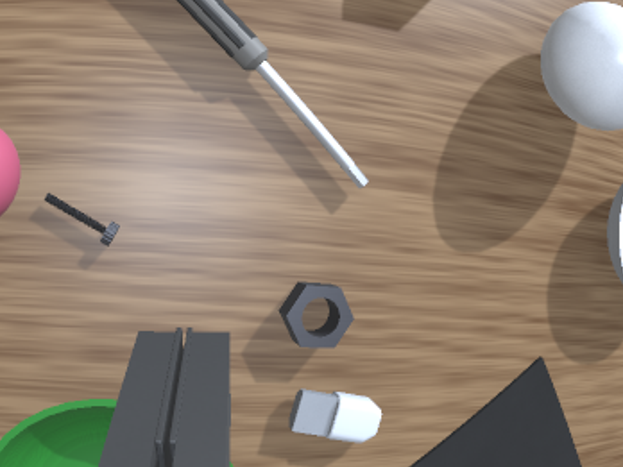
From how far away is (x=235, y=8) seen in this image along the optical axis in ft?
0.710

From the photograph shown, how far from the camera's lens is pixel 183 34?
8.28 inches

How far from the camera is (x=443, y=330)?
9.82 inches

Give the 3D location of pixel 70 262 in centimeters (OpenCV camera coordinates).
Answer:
(-9.7, 1.0, 19.9)

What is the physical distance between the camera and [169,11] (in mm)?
208

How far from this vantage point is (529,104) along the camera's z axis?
26.3cm

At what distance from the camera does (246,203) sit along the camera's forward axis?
22.0cm

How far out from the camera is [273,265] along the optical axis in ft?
0.734

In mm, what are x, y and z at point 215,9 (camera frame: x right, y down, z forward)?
(-36, -91, 200)

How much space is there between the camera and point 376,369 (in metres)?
0.240

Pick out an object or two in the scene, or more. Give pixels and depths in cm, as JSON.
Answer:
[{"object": "screwdriver", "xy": [233, 36], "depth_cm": 20.3}, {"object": "plug", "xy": [335, 416], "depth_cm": 22.0}, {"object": "bolt", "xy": [85, 219], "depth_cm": 19.4}, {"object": "nut", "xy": [330, 324], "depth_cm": 22.5}]
